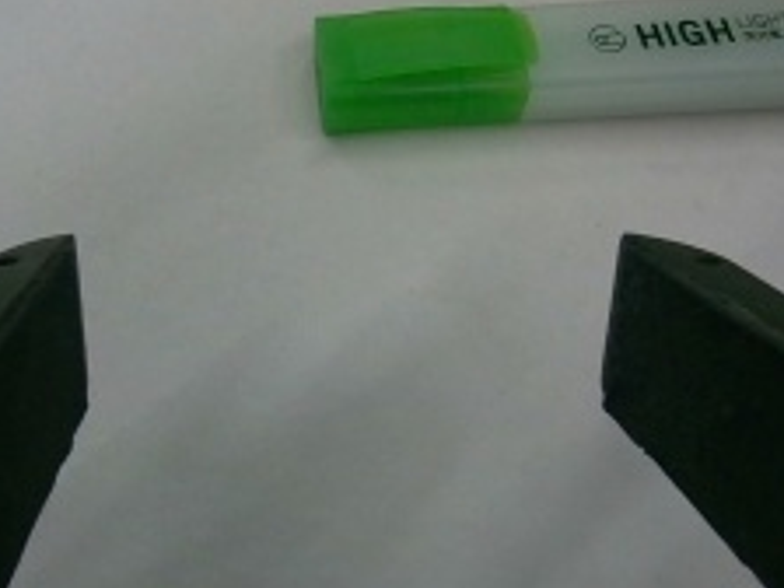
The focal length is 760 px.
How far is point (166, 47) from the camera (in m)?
0.172
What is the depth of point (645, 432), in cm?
8.5
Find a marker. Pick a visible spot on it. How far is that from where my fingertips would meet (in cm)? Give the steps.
Where the fingertips would meet: pixel (348, 278), depth ≈ 11.4 cm
Marker: pixel (456, 64), depth ≈ 15.1 cm
Forward = object depth - fingertip depth = 15.1 - 11.4 = 3.7 cm
Right of the fingertips ≈ 2.5 cm
Down from the fingertips ≈ -4.0 cm
Straight-line distance = sqrt(forward^2 + right^2 + down^2) = sqrt(3.7^2 + 2.5^2 + (-4.0)^2) = 6.0 cm
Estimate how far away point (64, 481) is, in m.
0.127
